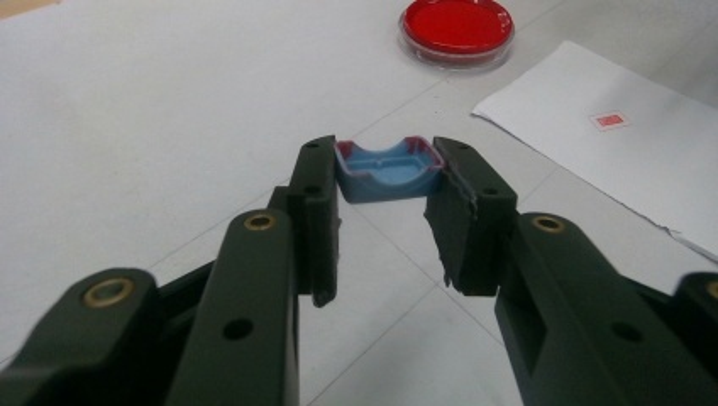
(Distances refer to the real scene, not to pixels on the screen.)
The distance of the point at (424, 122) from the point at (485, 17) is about 0.108 m.
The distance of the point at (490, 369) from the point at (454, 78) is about 0.177 m.
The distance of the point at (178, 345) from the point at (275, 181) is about 0.135 m.
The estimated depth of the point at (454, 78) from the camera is 0.239 m.
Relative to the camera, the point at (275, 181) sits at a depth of 0.191 m.
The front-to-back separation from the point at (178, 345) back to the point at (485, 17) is 0.197 m.
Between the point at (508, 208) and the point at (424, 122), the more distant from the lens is the point at (424, 122).
